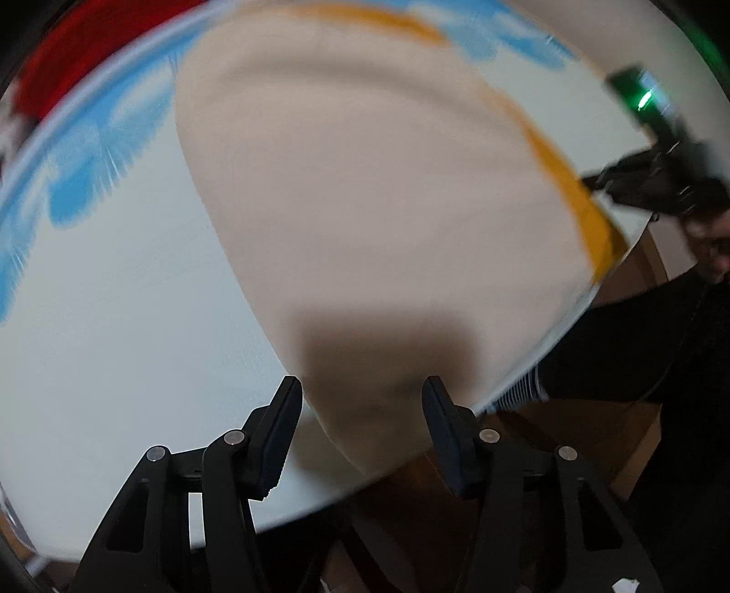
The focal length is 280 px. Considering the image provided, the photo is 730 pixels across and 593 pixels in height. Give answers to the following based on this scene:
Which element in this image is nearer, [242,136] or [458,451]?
[458,451]

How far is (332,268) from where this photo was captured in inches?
6.64

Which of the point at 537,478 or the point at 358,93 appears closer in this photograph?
the point at 537,478

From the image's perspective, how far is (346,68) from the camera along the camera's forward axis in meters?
0.16

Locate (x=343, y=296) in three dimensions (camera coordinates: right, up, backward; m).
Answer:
(-0.013, 0.008, -0.170)

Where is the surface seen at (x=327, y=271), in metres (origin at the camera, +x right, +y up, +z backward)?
(-0.022, 0.022, -0.168)

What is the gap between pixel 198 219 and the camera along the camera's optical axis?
0.16 meters

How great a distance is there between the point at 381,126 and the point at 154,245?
0.582 feet

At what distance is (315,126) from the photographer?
6.35 inches

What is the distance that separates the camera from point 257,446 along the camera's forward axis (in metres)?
0.07

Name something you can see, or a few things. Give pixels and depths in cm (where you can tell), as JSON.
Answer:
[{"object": "large beige garment", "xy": [365, 191], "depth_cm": 16.8}, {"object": "white table", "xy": [114, 342]}]

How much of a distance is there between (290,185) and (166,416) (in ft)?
0.67

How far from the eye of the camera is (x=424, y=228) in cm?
17.4

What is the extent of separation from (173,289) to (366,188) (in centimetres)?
16.1

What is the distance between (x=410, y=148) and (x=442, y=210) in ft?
0.17

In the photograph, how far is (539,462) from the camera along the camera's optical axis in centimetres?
6.4

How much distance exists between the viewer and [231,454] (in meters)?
0.07

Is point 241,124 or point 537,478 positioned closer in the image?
point 537,478
